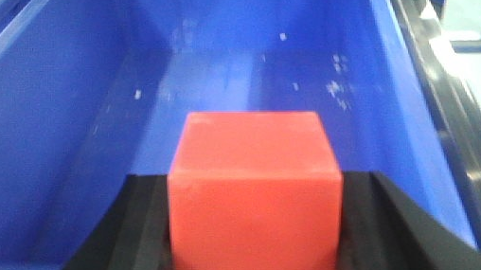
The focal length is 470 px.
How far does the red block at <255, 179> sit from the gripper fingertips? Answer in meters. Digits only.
0.032
